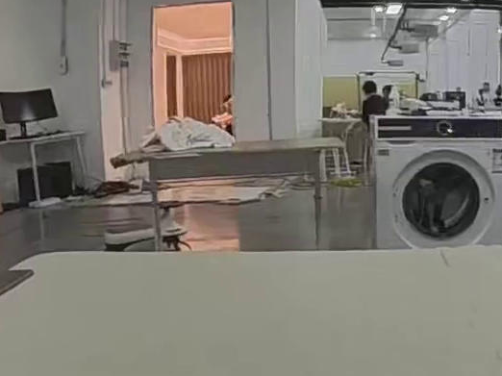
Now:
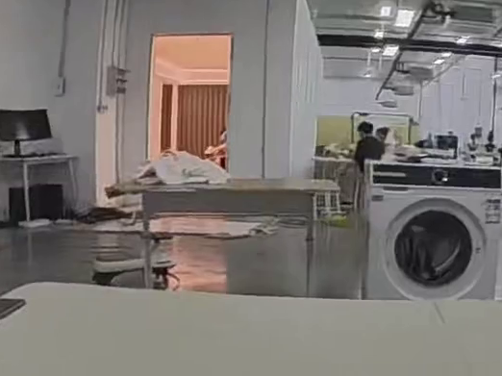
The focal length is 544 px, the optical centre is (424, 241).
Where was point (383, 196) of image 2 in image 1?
[389, 150]
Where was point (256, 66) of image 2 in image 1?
[258, 32]
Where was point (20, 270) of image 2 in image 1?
[32, 248]
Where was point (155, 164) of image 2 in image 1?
[159, 132]
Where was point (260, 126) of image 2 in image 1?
[265, 90]
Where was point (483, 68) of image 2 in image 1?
[488, 23]
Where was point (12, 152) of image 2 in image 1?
[18, 134]
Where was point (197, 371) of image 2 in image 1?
[204, 327]
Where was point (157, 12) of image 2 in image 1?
out of view
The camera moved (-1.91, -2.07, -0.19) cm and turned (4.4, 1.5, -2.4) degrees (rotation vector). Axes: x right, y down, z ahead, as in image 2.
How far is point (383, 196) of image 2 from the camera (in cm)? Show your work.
Match in image 1: (389, 150)
Lens distortion: small
Without the rotation = (389, 150) rotated by (-4.4, -1.5, 2.4) degrees = (378, 191)
Parallax in x = 378 - 383 = -5 px, too small to triangulate
Depth ≈ 233.8 cm
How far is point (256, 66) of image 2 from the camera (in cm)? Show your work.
Match in image 1: (258, 32)
Lens distortion: too large to triangulate
Depth ≈ 673.3 cm
